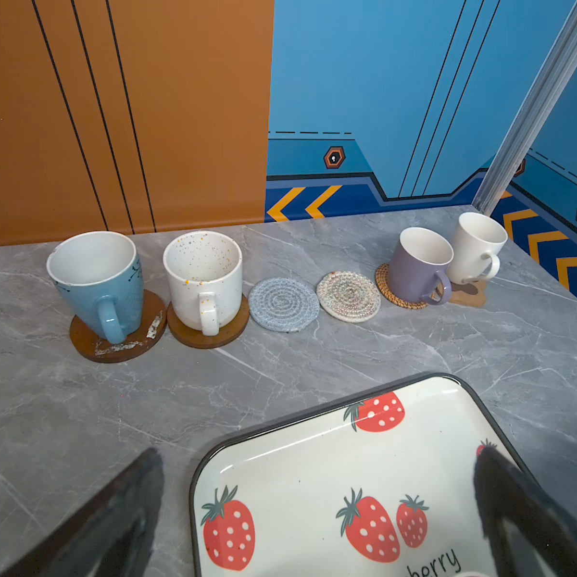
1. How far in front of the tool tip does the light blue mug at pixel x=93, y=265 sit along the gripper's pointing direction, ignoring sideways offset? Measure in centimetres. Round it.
29cm.
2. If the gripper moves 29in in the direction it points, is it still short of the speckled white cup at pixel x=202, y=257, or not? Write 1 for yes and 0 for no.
0
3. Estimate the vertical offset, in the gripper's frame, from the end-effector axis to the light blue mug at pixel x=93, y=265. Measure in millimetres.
Down 66mm.
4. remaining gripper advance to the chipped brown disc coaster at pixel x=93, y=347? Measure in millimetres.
258mm.
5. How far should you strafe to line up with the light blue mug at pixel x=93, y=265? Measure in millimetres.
Left 263mm.
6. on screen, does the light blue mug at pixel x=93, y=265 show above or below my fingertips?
Above.
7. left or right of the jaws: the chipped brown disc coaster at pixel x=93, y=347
Left.
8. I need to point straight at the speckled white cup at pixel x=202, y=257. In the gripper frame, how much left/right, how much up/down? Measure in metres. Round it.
Left 0.15m / down 0.08m.
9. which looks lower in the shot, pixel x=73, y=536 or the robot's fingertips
Pixel x=73, y=536.
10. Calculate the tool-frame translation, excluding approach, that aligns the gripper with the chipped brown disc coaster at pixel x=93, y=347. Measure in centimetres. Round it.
Left 27cm / down 15cm.
